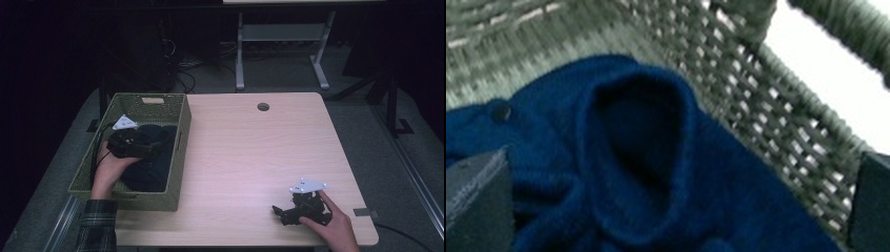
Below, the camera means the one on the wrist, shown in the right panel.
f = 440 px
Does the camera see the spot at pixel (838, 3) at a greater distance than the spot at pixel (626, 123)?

No

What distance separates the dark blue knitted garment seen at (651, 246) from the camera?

16.9 cm

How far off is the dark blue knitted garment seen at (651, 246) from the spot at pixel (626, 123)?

5.3 cm

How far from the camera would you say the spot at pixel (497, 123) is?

20.3 cm

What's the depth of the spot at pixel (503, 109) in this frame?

20.8 cm

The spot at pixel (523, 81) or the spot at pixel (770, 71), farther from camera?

The spot at pixel (523, 81)

